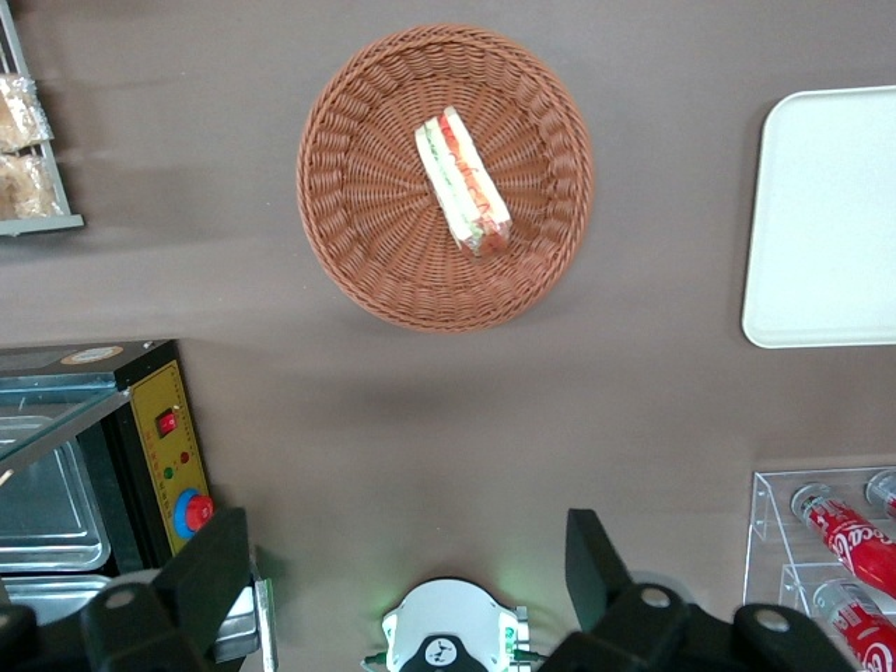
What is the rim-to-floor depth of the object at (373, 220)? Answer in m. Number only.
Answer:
0.047
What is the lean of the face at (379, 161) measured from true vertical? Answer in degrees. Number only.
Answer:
88
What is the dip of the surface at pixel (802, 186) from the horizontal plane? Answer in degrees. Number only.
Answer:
0
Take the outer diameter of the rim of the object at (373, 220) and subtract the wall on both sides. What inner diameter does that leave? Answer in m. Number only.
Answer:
0.277
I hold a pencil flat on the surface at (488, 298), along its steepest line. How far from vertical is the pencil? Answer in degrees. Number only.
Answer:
47
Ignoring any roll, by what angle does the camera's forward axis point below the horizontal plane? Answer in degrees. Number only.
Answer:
73
